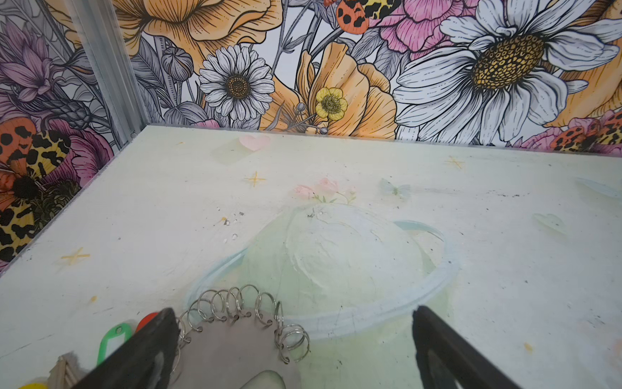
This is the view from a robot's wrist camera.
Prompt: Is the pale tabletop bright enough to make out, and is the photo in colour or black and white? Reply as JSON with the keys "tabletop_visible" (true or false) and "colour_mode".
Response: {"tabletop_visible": true, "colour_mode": "colour"}

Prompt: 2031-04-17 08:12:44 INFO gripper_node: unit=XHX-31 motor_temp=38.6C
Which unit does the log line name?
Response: Unit XHX-31

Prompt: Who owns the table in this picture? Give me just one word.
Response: Unknown

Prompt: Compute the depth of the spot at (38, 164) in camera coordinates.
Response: It's 26.7 cm away.

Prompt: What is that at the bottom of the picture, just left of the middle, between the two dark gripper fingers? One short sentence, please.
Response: It's a flat greyish piece with a row of curly metal rings along its edge.

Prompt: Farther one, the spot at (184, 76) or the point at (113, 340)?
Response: The spot at (184, 76) sits farther back.

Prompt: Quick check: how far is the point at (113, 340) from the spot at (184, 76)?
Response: Straight line: 37.0 cm.

